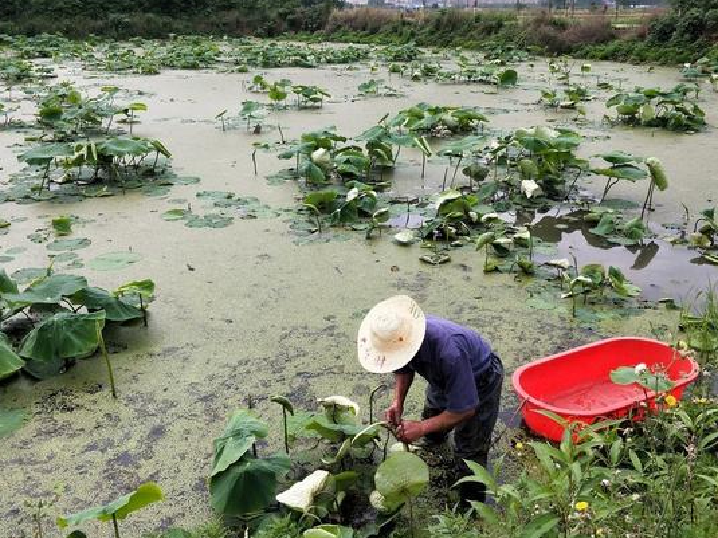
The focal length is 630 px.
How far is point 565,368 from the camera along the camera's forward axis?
2.27m

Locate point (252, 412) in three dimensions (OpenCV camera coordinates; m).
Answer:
(-0.35, 0.47, 2.09)

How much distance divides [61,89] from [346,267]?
6.79 m

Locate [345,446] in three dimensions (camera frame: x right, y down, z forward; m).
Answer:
(-0.04, 0.48, 1.71)

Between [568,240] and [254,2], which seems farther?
[254,2]

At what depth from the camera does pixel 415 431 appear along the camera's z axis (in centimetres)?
172

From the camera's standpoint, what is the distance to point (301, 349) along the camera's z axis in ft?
8.06

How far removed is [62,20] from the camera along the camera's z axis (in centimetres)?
1911

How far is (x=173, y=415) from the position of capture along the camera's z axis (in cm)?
209

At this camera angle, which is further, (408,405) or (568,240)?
(568,240)

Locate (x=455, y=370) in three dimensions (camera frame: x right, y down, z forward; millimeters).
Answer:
(252, 266, 1655)

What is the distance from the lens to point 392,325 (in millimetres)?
1613

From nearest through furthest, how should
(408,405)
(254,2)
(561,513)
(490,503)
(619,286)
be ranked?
(561,513)
(490,503)
(408,405)
(619,286)
(254,2)

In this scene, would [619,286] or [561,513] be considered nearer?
[561,513]

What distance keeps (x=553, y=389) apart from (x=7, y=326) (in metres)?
2.15

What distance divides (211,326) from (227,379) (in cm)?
40

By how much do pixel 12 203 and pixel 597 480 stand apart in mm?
4001

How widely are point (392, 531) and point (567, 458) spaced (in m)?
0.60

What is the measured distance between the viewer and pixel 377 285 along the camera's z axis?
2.96m

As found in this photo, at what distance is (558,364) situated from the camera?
2.25 metres

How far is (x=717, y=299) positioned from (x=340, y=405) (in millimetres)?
1807

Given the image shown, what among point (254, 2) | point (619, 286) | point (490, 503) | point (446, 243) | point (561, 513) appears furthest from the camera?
point (254, 2)

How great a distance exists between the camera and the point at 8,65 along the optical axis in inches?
383
